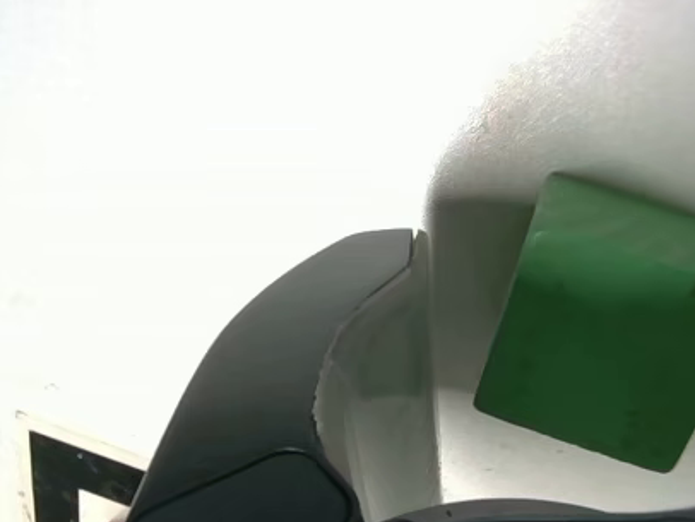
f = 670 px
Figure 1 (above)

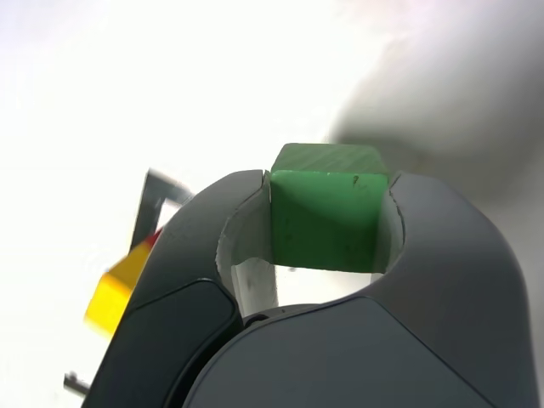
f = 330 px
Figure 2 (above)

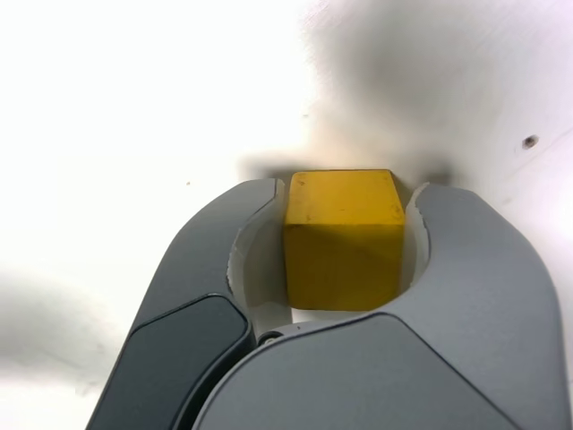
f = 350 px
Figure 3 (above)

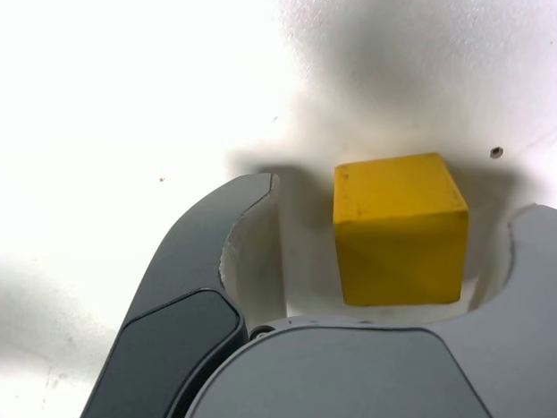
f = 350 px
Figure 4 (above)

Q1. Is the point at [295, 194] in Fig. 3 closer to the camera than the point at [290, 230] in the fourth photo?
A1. Yep.

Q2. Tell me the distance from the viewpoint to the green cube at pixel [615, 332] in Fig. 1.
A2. 11.1 centimeters.

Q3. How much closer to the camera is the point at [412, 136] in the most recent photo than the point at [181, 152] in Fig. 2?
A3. 10.2 centimeters.

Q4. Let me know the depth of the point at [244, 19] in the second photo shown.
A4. 19.6 centimeters.

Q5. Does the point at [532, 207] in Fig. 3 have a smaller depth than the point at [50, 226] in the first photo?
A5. Yep.

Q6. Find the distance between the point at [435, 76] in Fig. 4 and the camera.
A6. 12.0 centimeters.

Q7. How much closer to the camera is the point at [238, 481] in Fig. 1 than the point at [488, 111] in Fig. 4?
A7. 5.2 centimeters.

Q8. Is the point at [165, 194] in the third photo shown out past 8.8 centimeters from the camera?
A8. Yep.

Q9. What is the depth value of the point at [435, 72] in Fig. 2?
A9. 18.3 centimeters.

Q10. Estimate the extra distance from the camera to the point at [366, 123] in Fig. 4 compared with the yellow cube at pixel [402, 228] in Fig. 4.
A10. 2.5 centimeters.

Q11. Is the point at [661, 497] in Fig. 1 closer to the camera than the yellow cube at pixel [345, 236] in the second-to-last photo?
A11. Nope.

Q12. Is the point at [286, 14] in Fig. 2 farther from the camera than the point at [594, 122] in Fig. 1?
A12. Yep.

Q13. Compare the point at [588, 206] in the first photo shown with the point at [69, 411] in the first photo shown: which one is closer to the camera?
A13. The point at [588, 206] in the first photo shown.

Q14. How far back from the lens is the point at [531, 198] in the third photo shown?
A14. 14.1 centimeters.

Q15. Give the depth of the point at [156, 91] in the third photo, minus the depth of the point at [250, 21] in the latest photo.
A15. 2.5 centimeters.

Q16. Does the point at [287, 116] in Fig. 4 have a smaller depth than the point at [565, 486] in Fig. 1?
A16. Yep.

